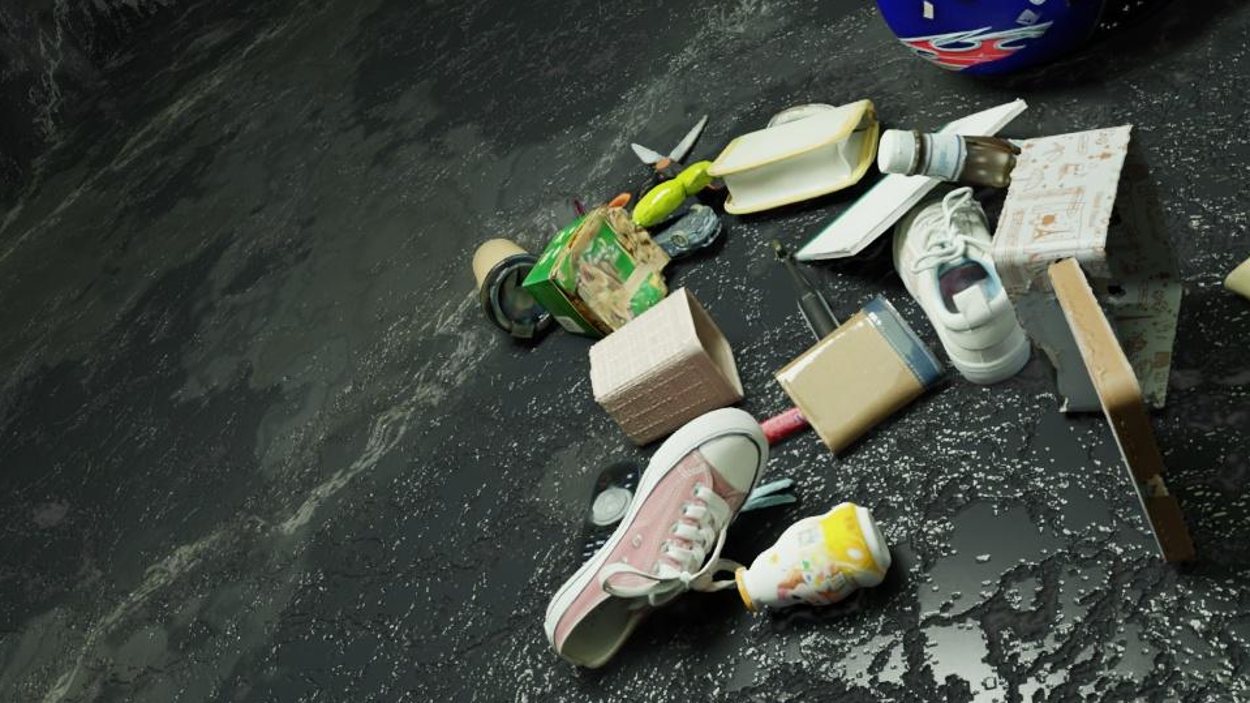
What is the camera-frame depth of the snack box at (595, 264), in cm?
123.6
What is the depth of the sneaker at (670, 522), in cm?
91.8
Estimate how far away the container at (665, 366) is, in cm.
108.7
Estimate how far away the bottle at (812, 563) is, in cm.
87.1
